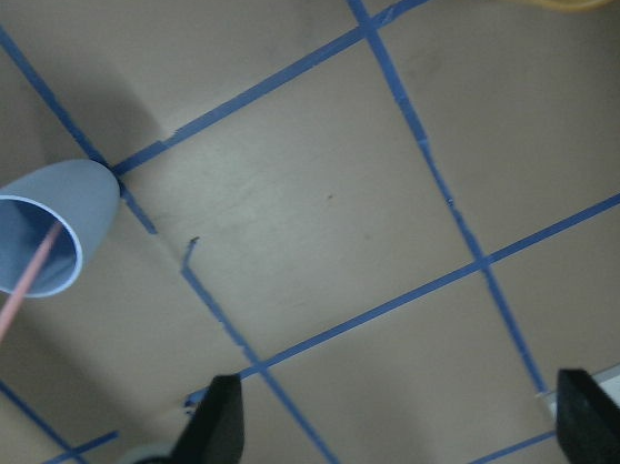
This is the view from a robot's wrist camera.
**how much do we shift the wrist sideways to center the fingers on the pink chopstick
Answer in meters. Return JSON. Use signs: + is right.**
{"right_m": -0.246}

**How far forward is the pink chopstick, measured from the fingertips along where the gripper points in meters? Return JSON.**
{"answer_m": 0.184}

